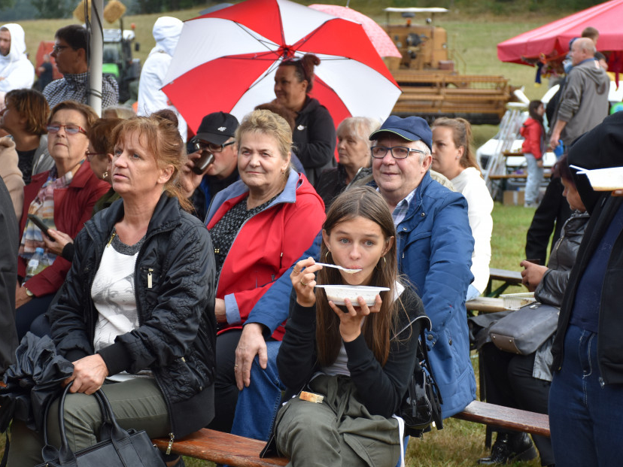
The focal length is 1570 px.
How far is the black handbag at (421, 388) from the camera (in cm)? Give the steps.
Edge pixels: (419, 339), (442, 428)
Real size ≈ 33.4 cm
Apparent size = √((442 − 419)² + (428 − 339)²) = 92 px
Distance from the camera = focal length × real size / apparent size = 1570 × 33.4 / 92 = 570.0 cm
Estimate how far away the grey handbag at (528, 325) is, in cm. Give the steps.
Edge pixels: (497, 348), (558, 308)
Real size ≈ 37.4 cm
Apparent size = √((558 − 497)² + (348 − 308)²) = 73 px
Distance from the camera = focal length × real size / apparent size = 1570 × 37.4 / 73 = 804.4 cm
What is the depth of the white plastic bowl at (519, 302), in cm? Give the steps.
Edge pixels: (503, 302), (535, 300)
Real size ≈ 20.6 cm
Apparent size = √((535 − 503)² + (302 − 300)²) = 32 px
Distance from the camera = focal length × real size / apparent size = 1570 × 20.6 / 32 = 1010.7 cm
